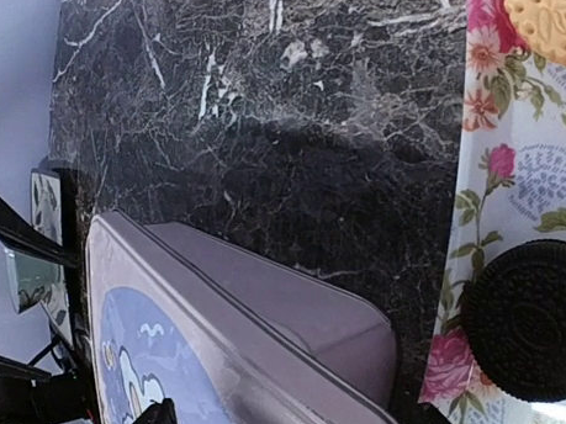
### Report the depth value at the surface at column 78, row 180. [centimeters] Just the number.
42.7

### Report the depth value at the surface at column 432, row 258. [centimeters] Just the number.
13.9

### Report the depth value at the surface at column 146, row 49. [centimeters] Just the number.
28.9

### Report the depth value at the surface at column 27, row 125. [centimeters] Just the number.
55.3

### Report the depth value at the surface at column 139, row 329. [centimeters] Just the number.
15.7

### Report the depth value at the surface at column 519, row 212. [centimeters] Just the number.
11.2

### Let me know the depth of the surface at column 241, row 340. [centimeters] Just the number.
10.9

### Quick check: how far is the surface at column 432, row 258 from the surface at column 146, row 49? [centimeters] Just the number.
25.5

